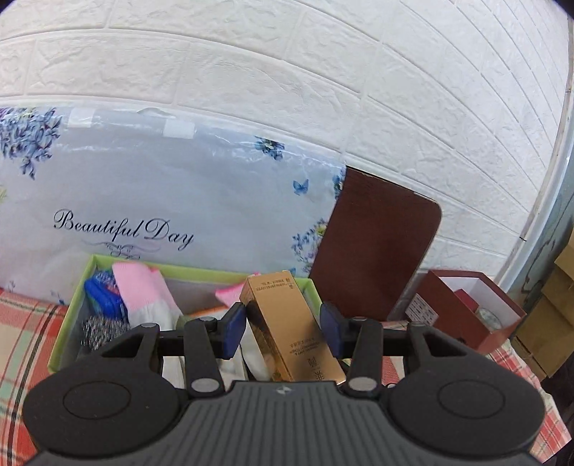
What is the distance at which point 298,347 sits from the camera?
12.8 cm

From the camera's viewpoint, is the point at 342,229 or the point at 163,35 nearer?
the point at 163,35

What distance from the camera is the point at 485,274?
0.585 metres

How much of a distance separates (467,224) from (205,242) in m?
0.486

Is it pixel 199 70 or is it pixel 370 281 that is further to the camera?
pixel 370 281

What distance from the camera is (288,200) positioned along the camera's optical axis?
0.945ft

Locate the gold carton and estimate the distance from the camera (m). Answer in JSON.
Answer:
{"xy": [287, 323], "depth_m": 0.136}

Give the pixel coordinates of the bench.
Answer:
(22, 323)

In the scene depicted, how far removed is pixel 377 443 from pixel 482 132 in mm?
499

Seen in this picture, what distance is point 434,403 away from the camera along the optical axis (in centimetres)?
4.7

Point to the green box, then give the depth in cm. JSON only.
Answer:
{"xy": [68, 337], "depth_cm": 16.7}

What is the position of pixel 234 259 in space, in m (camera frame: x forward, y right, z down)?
(0.307, -0.057, 0.019)

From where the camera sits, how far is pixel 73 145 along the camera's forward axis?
188 millimetres

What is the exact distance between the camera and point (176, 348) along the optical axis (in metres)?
0.089

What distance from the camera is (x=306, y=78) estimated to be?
9.59 inches

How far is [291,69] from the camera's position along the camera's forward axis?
9.23 inches

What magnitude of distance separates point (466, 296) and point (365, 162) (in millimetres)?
492

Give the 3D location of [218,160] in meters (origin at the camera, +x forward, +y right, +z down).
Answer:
(0.245, -0.063, -0.080)

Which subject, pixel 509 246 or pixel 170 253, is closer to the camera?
pixel 170 253

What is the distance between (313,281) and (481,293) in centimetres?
51.7
